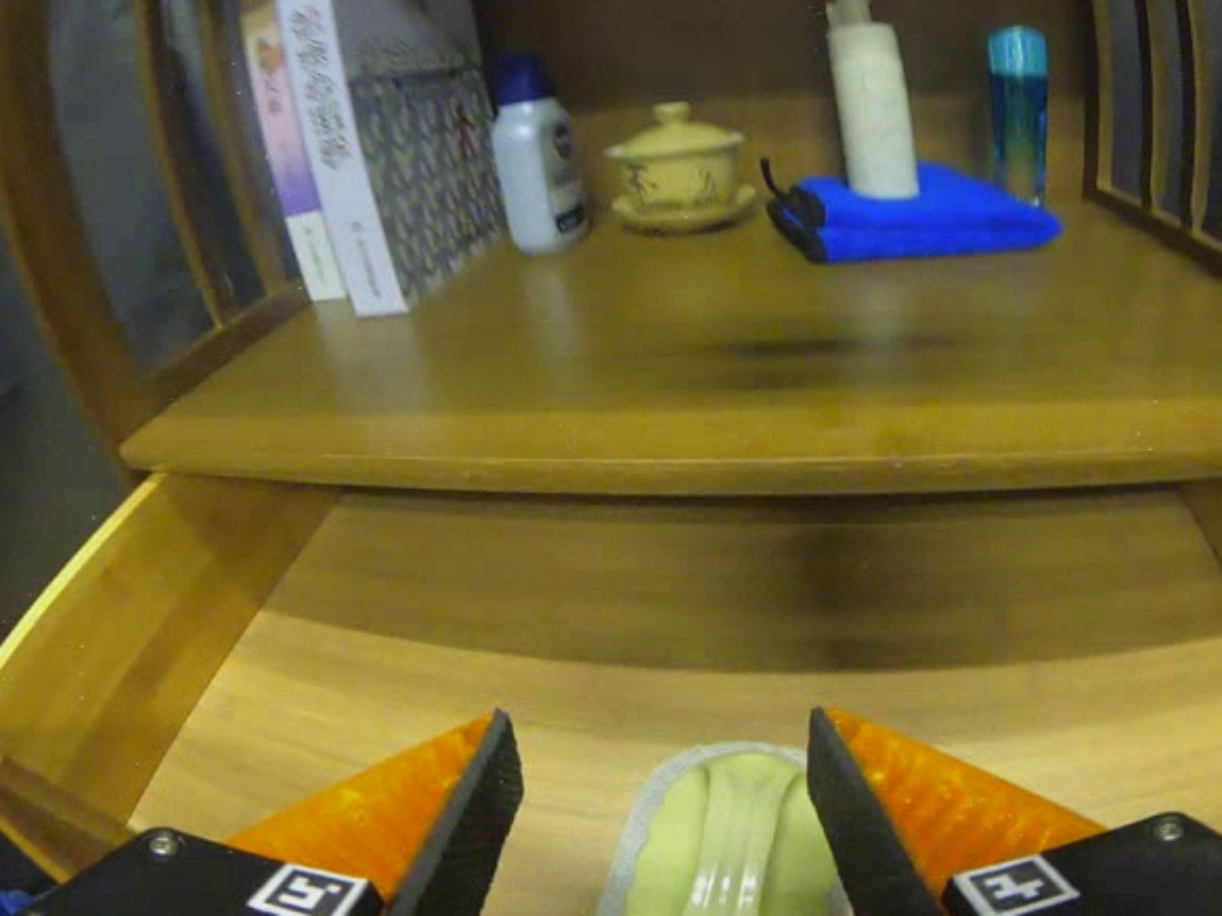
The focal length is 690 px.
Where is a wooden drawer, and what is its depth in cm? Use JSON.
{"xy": [135, 638], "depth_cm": 22.3}
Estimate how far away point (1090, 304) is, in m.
0.245
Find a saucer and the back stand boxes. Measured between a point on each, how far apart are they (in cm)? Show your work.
Saucer: pixel (684, 221), depth ~ 36.9 cm
Back stand boxes: pixel (376, 114), depth ~ 28.3 cm
Gap across the image ~ 16.0 cm
Depth gap = 36.9 - 28.3 = 8.6 cm
Total distance = sqrt(gap across the image**2 + depth gap**2) = sqrt(16.0**2 + 8.6**2) = 18.2 cm
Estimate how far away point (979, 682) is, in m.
0.221
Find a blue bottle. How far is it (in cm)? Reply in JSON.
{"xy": [1017, 105], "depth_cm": 31.1}
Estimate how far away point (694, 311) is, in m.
0.281
